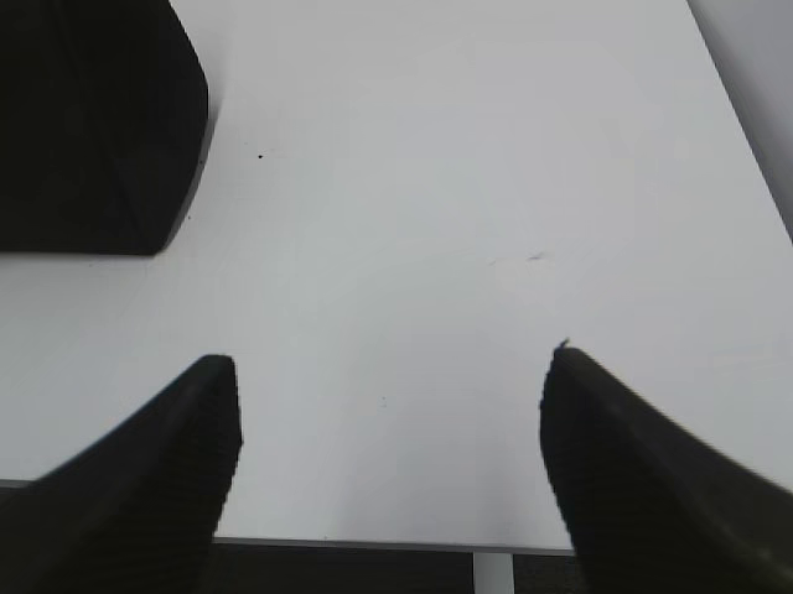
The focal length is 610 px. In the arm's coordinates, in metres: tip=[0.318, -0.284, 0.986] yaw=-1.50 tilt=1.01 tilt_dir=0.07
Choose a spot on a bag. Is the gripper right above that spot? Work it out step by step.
Bag: pixel (93, 123)
Where the gripper would land: (384, 571)
Offset right in the picture ≈ -0.156 m
Offset up in the picture ≈ 0.209 m
Picture right, in the arm's axes = (cos(yaw), sin(yaw)) = (cos(-1.50), sin(-1.50)) = (0.071, -0.997)
Picture up, in the arm's axes = (-sin(yaw), cos(yaw)) = (0.997, 0.071)
Move = offset right × picture right + offset up × picture up = -0.156 × (0.071, -0.997) + 0.209 × (0.997, 0.071) = (0.197, 0.170) m
New position = tip + move = (0.318, -0.284) + (0.197, 0.170) = (0.515, -0.114) m
Length of the move = √(0.197² + 0.170²) = 0.260 m
Lined up (within 0.02 m)? 0.260 ≥ 0.02, so no
